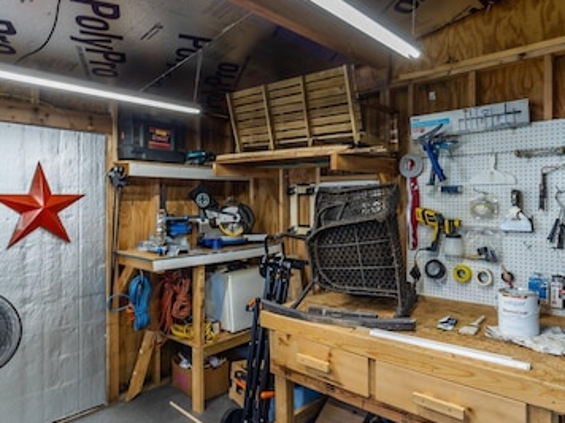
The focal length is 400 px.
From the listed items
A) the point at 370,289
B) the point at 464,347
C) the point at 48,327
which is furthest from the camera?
the point at 48,327

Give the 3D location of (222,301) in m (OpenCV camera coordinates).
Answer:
(-0.47, 0.74, 3.22)

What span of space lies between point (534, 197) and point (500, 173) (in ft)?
0.69

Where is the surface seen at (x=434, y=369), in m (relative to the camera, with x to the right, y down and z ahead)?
(0.59, 0.62, 1.52)

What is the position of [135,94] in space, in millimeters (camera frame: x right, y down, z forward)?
(-871, -700, 2413)

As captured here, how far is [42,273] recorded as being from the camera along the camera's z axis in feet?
9.31

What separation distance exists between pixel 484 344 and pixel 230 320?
2.05 m

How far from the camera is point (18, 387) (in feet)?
8.95

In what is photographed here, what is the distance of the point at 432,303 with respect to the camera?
2.26 metres

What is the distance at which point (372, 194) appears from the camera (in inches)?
77.2

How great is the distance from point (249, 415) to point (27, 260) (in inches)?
72.4

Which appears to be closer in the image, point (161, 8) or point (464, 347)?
point (464, 347)

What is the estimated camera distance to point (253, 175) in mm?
3502

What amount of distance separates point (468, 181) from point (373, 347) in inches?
47.1

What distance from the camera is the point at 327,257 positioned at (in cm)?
209

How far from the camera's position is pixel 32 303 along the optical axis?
9.16 ft

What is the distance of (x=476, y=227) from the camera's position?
7.41ft

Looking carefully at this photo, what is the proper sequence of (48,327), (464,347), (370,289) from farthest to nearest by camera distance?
(48,327) → (370,289) → (464,347)

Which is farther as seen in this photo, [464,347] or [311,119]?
[311,119]

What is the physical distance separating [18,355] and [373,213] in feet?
8.40

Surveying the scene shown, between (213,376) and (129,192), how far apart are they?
164 centimetres

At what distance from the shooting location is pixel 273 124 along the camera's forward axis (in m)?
2.74

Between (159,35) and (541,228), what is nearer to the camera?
(541,228)
